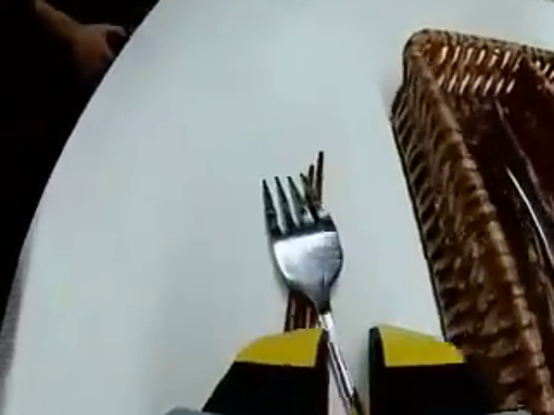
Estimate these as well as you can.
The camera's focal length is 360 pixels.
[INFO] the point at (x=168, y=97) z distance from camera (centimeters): 22.3
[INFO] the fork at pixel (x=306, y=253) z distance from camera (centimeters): 15.1
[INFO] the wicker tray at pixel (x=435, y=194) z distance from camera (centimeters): 14.5
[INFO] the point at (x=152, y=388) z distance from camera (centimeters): 12.4
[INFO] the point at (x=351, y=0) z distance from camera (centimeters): 31.6
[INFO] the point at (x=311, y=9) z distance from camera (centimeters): 30.2
